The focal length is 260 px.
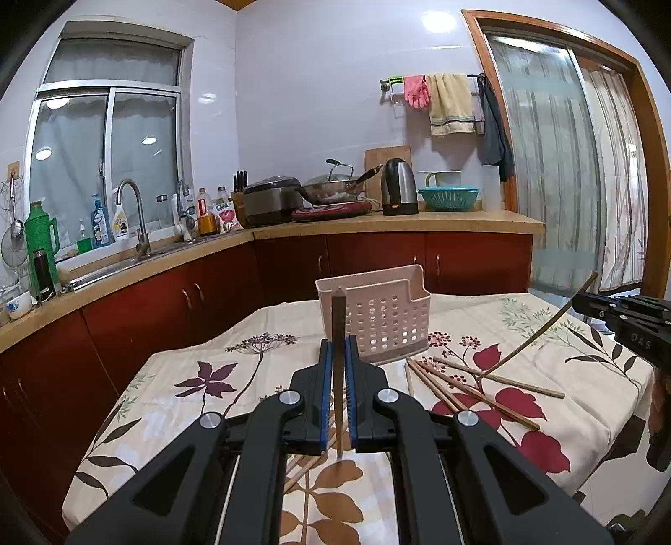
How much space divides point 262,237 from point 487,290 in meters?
0.906

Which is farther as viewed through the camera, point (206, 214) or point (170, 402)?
point (206, 214)

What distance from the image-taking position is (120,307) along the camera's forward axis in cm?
54.1

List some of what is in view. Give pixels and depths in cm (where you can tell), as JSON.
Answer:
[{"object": "chopstick", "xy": [338, 319]}, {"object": "pink basket", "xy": [378, 319], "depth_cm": 39.4}]

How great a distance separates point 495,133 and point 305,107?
3.654ft

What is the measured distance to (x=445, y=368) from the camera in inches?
15.01

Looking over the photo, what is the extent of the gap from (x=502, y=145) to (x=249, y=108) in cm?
164.4

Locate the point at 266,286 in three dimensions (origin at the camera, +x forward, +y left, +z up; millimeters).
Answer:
(1148, 320, -19)

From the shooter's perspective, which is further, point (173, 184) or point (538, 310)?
point (173, 184)

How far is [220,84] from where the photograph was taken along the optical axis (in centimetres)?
132.3

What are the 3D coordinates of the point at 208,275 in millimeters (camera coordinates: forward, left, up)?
(864, 472, 25)

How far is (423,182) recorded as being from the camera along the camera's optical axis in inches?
42.09

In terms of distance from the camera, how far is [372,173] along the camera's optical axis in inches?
37.03

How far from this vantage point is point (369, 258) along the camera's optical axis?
0.893 m

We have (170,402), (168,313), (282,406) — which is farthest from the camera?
(168,313)

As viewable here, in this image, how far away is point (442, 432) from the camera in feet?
0.204

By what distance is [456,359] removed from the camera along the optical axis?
15.58 inches

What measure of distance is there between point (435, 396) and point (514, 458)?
1.054 feet
